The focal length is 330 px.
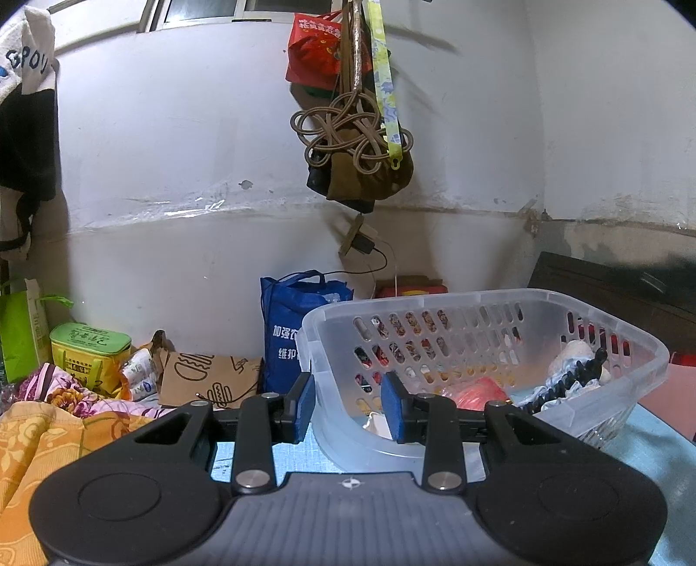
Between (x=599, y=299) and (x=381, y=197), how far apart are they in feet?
2.786

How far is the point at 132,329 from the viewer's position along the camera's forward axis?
2.910ft

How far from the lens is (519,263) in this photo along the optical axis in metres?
1.228

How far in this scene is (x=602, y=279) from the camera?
894 millimetres

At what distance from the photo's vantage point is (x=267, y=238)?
943 mm

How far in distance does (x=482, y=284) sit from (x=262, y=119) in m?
0.992

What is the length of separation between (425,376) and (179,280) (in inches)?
33.88

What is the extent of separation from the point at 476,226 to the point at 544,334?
93.6cm

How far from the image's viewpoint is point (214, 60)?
2.382 ft

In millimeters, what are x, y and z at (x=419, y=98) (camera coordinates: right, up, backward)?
(254, 739, -940)

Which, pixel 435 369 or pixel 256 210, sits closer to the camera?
pixel 435 369

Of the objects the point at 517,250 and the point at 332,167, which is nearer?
the point at 332,167

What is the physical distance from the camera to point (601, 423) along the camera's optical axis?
0.123 meters

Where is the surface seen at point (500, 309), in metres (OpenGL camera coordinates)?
(0.155, 0.001, -0.303)

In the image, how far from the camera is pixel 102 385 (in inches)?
28.99

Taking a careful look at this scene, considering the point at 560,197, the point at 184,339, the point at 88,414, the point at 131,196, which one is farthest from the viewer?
the point at 560,197

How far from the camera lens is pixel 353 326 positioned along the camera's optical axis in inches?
10.48

